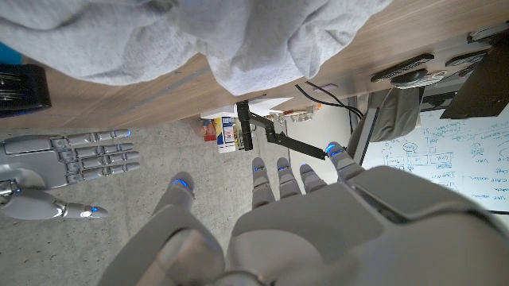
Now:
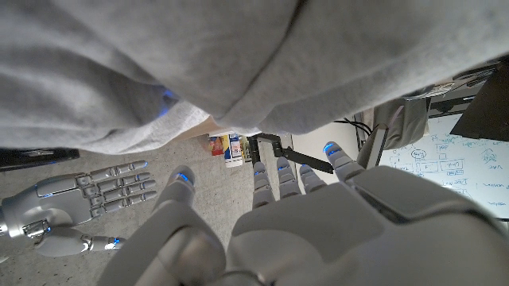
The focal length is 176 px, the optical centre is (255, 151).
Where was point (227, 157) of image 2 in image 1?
[219, 143]
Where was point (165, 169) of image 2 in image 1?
[155, 152]
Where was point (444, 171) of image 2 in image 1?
[433, 164]
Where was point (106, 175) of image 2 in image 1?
[85, 141]
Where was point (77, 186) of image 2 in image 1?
[52, 148]
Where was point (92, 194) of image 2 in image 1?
[69, 158]
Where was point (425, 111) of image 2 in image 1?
[417, 102]
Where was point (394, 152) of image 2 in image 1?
[386, 145]
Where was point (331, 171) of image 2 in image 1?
[323, 158]
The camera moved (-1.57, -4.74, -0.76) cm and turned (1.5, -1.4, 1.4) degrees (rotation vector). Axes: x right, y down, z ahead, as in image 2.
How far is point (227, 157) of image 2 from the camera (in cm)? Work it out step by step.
In image 1: (219, 143)
Lens distortion: small
Without the rotation = (219, 143) rotated by (-1.5, 1.4, -1.4) degrees = (223, 148)
Parallax in y = 148 - 157 = -9 px, too small to triangulate
Depth ≈ 106.6 cm
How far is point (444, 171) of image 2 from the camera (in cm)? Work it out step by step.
In image 1: (433, 164)
Lens distortion: small
Without the rotation = (433, 164) rotated by (-1.5, 1.4, -1.4) degrees = (443, 165)
Parallax in y = 165 - 171 = -6 px, too small to triangulate
Depth ≈ 139.8 cm
